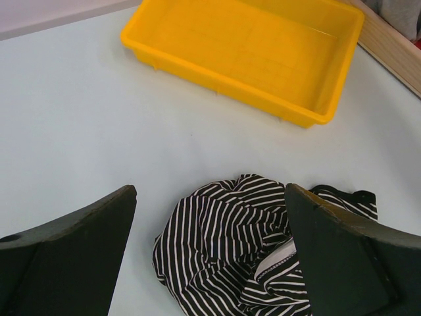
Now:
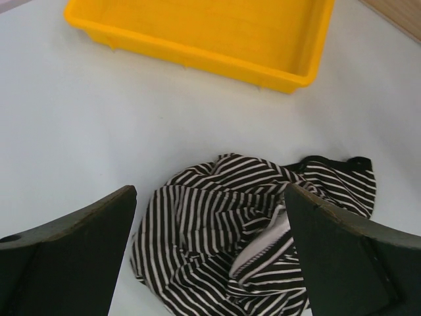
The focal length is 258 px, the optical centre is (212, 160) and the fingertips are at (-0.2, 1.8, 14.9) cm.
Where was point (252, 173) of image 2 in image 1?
[271, 193]
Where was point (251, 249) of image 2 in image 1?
[272, 257]
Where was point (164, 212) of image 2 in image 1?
[189, 219]
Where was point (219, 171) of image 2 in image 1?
[241, 188]
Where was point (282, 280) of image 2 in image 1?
[294, 290]
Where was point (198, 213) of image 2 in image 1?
[220, 223]
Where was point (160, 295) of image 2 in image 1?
[179, 294]
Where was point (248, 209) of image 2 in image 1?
[267, 224]
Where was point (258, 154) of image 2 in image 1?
[276, 178]
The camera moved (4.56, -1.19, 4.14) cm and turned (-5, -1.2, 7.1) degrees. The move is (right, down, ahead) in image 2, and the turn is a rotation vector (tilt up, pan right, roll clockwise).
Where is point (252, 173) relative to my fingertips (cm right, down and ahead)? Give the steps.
Same point in image 1: (271, 193)
Lens distortion: small
Without the rotation = (271, 193) rotated by (5, 1.2, -7.1) degrees = (279, 163)
Disparity in x = 279 - 252 = 27 px
Pixels from centre = 279 - 212 = 67 px
Depth = (focal length * move right - pixels from centre * move ahead) / disparity = (258 * 4.56 - 67 * 4.14) / 27 = (1176.48 - 277.38) / 27 = 899.1 / 27 = 33.3 cm
Right of the camera = (x - centre x) * depth / focal length = (252 - 212) * 33.3 / 258 = 5.2 cm
Down from the camera = (y - centre y) * depth / focal length = (173 - 160) * 33.3 / 258 = 1.7 cm
From the fingertips = (right, down, depth) - fingertips = (5.2, 1.7, 33.3) - (-0.2, 1.8, 14.9) = (5.4, -0.1, 18.4) cm
If I closed now, would that point be between the fingertips? no
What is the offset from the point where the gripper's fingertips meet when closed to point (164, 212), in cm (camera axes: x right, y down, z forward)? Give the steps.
Same point in image 1: (189, 219)
Lens distortion: small
Without the rotation = (189, 219) rotated by (5, 1.2, -7.1) degrees = (201, 198)
Disparity in x = 201 - 164 = 37 px
Pixels from centre = 201 - 212 = -11 px
Depth = (focal length * move right - pixels from centre * move ahead) / disparity = (258 * 4.56 - (-11) * 4.14) / 37 = (1176.48 - (-45.54)) / 37 = 1222.02 / 37 = 33.0 cm
Right of the camera = (x - centre x) * depth / focal length = (164 - 212) * 33.0 / 258 = -6.1 cm
Down from the camera = (y - centre y) * depth / focal length = (212 - 160) * 33.0 / 258 = 6.7 cm
From the fingertips = (right, down, depth) - fingertips = (-6.1, 6.7, 33.0) - (-0.2, 1.8, 14.9) = (-5.9, 4.9, 18.1) cm
If I closed now, would that point be between the fingertips? no
